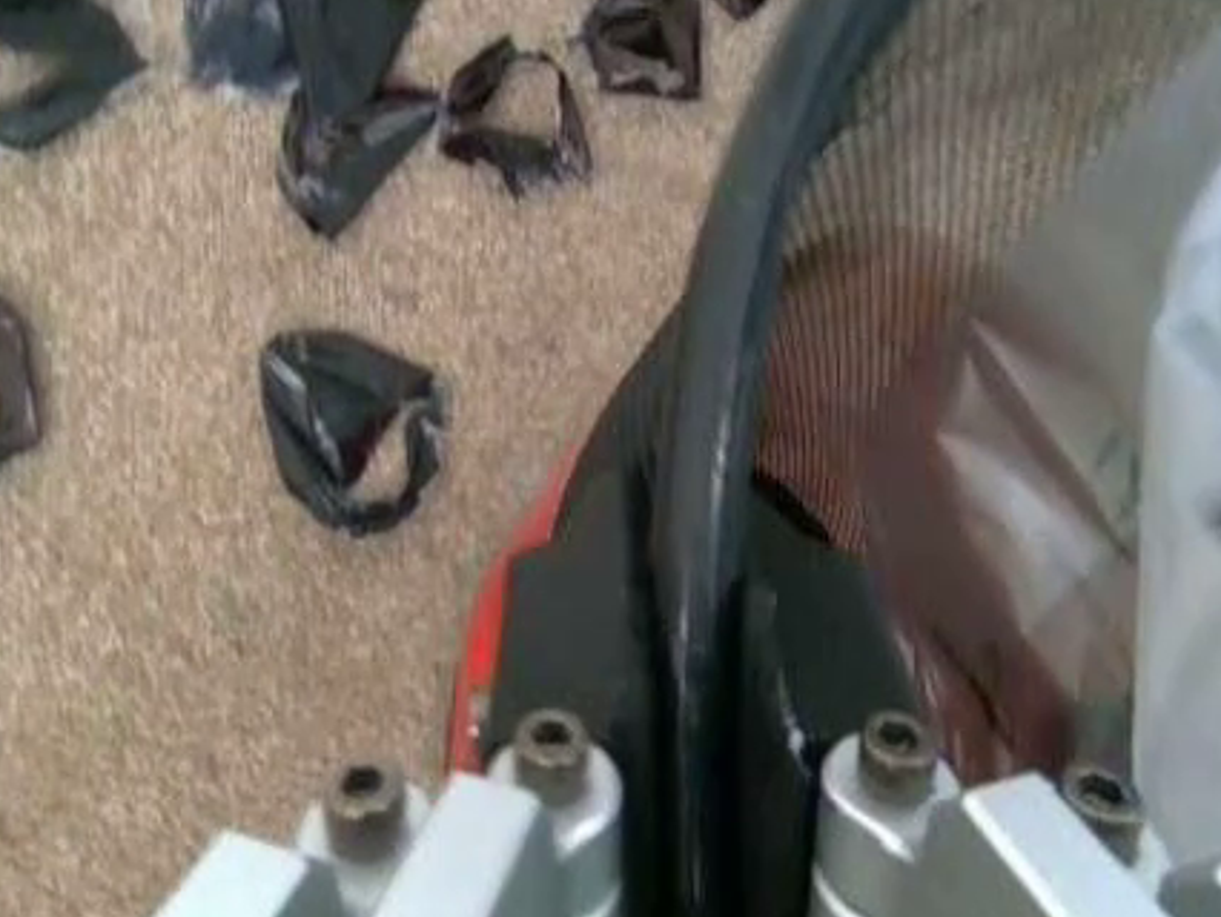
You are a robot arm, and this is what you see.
**the black scrap @ (336,394), width
[centimetres] Roughly is fine.**
~6 cm

**Along the viewing direction, how far away is the black scrap @ (336,394)? [centimetres] Roughly is fine.**
~35 cm

